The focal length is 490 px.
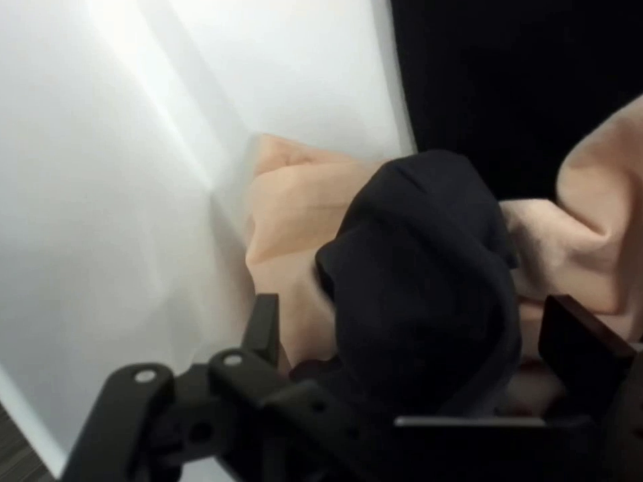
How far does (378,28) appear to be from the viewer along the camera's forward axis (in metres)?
0.225

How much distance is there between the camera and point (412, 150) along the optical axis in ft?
0.769

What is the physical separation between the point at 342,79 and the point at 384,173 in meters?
0.080

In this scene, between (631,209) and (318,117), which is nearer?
(631,209)

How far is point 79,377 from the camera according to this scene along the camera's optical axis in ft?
0.467

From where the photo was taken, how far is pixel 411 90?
0.220 metres

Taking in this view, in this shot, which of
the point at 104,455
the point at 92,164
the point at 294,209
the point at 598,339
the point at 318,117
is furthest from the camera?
the point at 318,117

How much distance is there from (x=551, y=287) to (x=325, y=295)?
0.279 ft

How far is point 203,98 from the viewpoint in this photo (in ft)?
0.817

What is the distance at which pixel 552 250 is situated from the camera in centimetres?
16.8

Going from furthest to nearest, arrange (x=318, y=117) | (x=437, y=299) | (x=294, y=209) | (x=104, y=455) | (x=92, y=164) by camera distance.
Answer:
(x=318, y=117)
(x=294, y=209)
(x=92, y=164)
(x=437, y=299)
(x=104, y=455)

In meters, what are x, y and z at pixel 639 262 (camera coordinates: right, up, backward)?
(0.102, -0.007, -0.158)

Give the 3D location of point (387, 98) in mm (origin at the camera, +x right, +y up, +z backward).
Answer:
(31, 67, -231)

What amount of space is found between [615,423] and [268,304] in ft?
0.297

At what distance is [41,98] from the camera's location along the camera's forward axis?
18.8 centimetres

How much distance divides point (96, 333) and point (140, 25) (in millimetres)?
164

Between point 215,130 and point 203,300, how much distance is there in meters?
0.090

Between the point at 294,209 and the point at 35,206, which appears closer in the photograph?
the point at 35,206

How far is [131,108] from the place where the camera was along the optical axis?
240 mm

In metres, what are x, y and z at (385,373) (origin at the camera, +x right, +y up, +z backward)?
(0.021, -0.043, -0.161)

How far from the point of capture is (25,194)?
159mm

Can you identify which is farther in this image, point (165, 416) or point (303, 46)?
point (303, 46)

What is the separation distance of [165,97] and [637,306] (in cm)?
22.5
